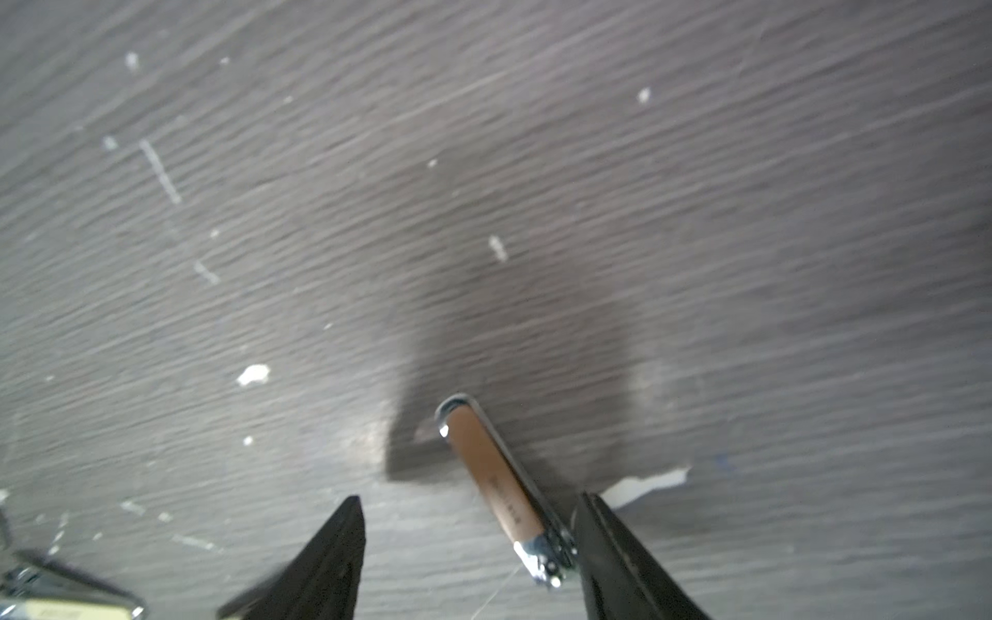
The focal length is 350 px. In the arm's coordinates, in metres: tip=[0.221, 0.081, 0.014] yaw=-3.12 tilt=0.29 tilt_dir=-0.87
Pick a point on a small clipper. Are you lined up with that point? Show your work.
Small clipper: pixel (539, 535)
Going straight down, the gripper lands at: (487, 506)
Gap right in the image ≈ 0.014 m
Gap up in the image ≈ -0.006 m
Image right, in the arm's axes = (cos(yaw), sin(yaw)) = (cos(-3.12), sin(-3.12)) = (-1.000, -0.022)
Image up, in the arm's axes = (-sin(yaw), cos(yaw)) = (0.022, -1.000)
Move = gap right × image right + gap up × image up = 0.014 × (-1.000, -0.022) + (-0.006) × (0.022, -1.000) = (-0.014, 0.006) m
New position = tip + move = (0.221, 0.081) + (-0.014, 0.006) = (0.207, 0.087) m
Length of the move = √((-0.014)² + 0.006²) = 0.015 m
Lined up (within 0.02 m)? 0.015 < 0.02, so yes
